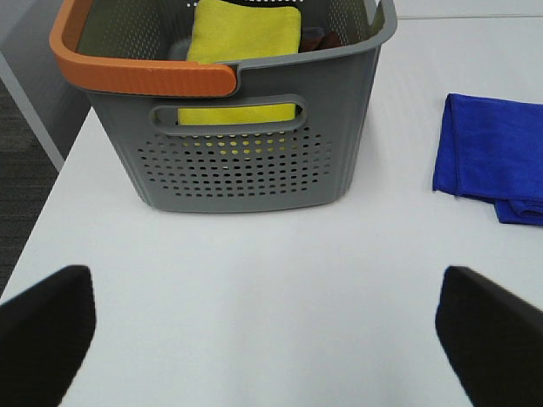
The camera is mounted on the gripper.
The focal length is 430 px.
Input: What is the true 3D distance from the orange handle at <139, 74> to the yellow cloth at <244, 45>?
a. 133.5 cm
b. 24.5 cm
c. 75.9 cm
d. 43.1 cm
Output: b
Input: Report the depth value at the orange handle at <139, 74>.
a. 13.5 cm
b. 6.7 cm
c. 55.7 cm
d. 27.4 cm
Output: d
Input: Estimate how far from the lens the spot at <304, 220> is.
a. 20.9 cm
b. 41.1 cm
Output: b
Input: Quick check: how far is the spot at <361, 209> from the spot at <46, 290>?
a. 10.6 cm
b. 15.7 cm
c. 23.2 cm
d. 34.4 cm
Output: d
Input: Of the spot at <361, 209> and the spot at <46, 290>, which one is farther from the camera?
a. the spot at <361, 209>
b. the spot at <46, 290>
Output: a
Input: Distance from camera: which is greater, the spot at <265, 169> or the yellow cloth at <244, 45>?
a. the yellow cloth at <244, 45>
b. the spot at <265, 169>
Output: a
